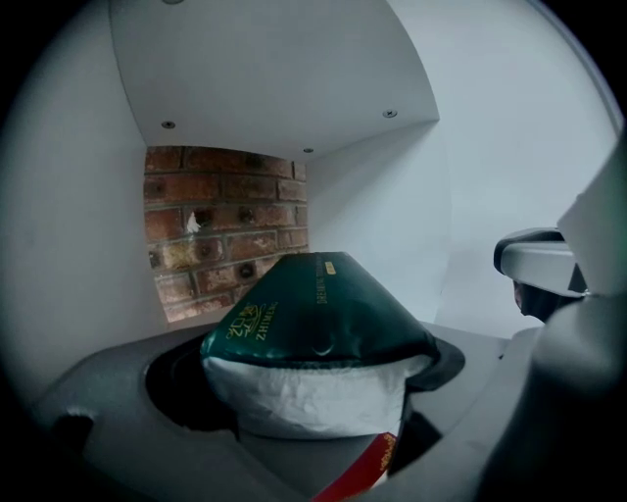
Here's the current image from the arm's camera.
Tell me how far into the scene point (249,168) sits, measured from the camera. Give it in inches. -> about 10.7 inches
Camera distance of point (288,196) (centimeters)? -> about 34.6 centimeters
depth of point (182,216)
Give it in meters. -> about 0.205 meters
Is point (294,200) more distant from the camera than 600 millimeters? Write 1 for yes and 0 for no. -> 0
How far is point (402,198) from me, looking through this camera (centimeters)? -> about 15.3 centimeters
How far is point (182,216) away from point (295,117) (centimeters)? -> about 23.8 centimeters
